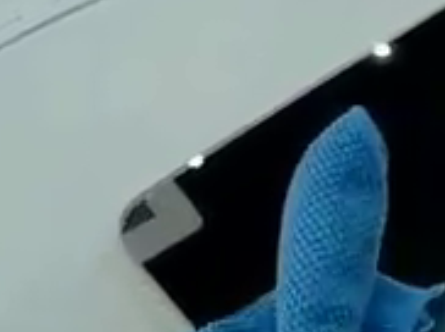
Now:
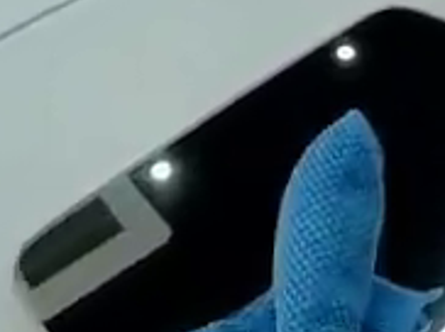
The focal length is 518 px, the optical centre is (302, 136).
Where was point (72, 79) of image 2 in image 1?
[137, 60]
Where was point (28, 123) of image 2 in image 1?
[92, 102]
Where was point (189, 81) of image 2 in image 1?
[260, 67]
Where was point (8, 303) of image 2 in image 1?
[75, 283]
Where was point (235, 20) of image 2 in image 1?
[303, 9]
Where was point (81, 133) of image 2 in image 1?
[150, 113]
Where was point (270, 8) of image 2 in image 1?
out of view
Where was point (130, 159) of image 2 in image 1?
[203, 142]
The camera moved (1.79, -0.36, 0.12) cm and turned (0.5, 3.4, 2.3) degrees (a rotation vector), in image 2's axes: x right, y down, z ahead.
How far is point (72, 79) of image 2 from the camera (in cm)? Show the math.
Same point in image 1: (137, 60)
Lens distortion: too large to triangulate
Depth by eye ≈ 24.8 cm
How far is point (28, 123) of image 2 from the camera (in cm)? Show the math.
Same point in image 1: (92, 102)
Lens distortion: too large to triangulate
Depth by eye ≈ 22.3 cm
